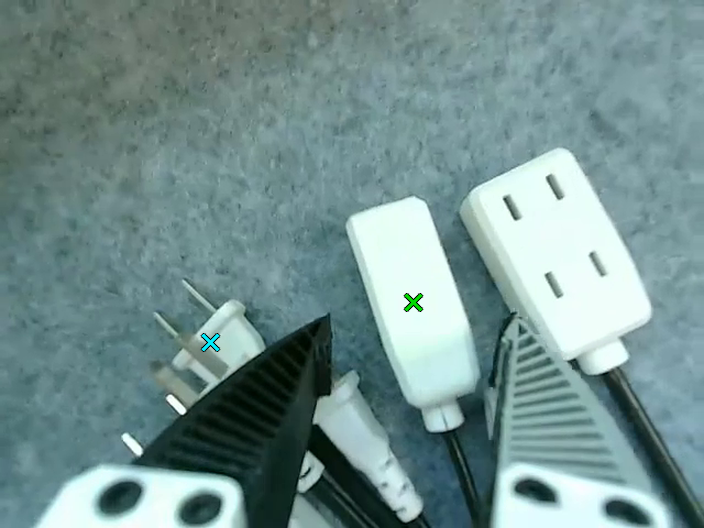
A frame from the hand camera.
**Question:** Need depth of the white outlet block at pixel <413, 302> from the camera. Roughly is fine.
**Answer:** about 13 cm

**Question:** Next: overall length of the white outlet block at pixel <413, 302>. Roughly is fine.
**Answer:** about 6 cm

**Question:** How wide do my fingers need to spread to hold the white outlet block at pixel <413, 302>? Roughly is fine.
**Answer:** about 2 cm

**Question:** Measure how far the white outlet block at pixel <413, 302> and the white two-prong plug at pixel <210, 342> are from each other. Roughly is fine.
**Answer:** about 6 cm

